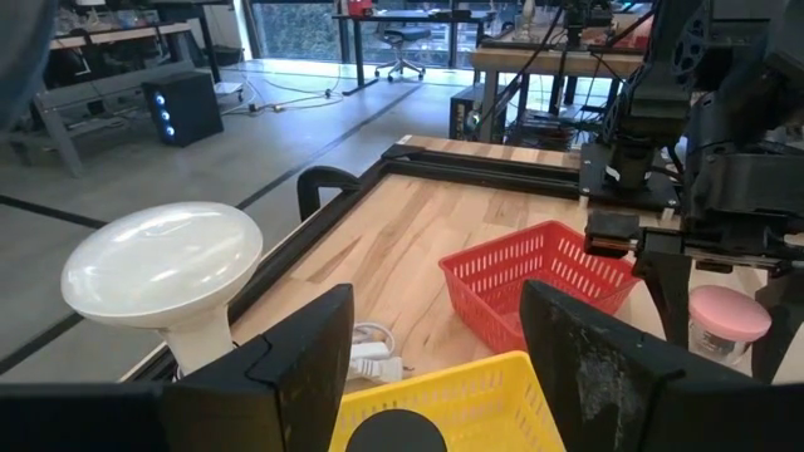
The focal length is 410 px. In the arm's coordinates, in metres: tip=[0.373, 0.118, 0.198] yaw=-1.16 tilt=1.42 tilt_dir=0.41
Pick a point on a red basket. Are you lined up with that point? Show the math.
Red basket: pixel (537, 252)
Going straight down, the gripper lands: below the image
Offset right in the image ≈ 0.126 m
Offset up in the image ≈ 0.284 m
Image right, in the arm's axes = (cos(yaw), sin(yaw)) = (cos(-1.16), sin(-1.16)) = (0.399, -0.917)
Image up, in the arm's axes = (-sin(yaw), cos(yaw)) = (0.917, 0.399)
Move = offset right × image right + offset up × image up = 0.126 × (0.399, -0.917) + 0.284 × (0.917, 0.399) = (0.311, -0.002) m
New position = tip + move = (0.373, 0.118) + (0.311, -0.002) = (0.684, 0.116) m
Distance to move = √(0.311² + (-0.002)²) = 0.311 m
Lined up (within 0.02 m)? 0.311 ≥ 0.02, so no
